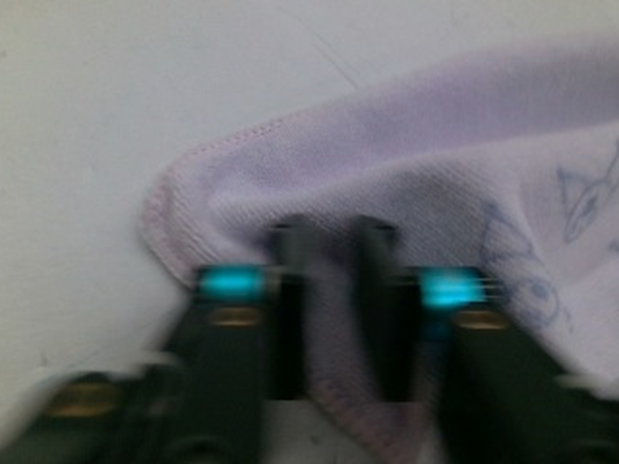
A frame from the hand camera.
- depth reading for the point at <45, 103>: 13 cm
- point-to-point distance the point at <74, 37>–the point at <120, 86>: 3 cm
- point-to-point distance the point at <200, 178>–the point at <442, 43>: 12 cm
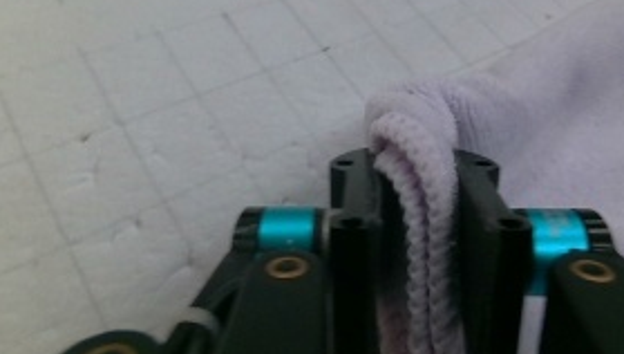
- depth reading for the point at <23, 128>: 12 cm
- point-to-point distance the point at <23, 128>–the point at <591, 339>: 12 cm
- point-to-point distance the point at <591, 178>–the point at <334, 57>: 8 cm
